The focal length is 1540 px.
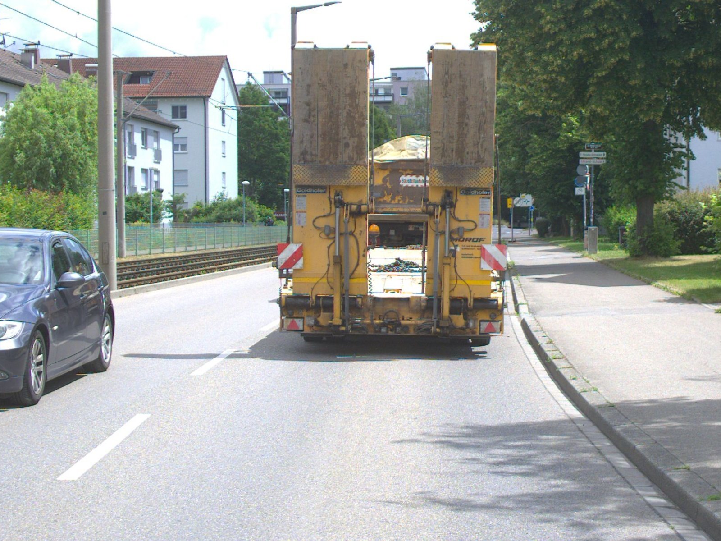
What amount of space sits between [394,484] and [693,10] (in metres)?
42.5

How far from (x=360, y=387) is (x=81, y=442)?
413 centimetres

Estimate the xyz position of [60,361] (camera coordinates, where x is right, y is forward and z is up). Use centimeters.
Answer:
(-250, 1293, -76)

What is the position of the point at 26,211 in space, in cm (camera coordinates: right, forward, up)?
(-1155, 5365, 204)

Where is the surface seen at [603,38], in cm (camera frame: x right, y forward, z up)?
(675, 4276, 639)

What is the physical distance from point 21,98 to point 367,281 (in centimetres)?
5785

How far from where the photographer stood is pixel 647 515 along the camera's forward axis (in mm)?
8139

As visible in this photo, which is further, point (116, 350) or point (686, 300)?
point (686, 300)

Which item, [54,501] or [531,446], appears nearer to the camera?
[54,501]

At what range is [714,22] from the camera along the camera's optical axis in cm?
4460

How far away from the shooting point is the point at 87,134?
69.2m

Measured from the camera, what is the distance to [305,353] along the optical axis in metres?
17.2

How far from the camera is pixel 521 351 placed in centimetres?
1771

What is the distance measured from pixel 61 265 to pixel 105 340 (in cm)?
81

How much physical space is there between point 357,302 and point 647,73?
2759 cm

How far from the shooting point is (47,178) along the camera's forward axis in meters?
68.6

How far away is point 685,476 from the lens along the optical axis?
8.80 metres

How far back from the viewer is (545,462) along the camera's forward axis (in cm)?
983

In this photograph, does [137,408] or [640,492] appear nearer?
[640,492]

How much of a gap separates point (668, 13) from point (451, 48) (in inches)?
1102

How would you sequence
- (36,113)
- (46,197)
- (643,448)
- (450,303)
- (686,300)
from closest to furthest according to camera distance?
(643,448), (450,303), (686,300), (46,197), (36,113)

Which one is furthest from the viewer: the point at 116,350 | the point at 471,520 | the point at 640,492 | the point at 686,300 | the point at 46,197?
the point at 46,197

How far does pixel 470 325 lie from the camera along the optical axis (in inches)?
661
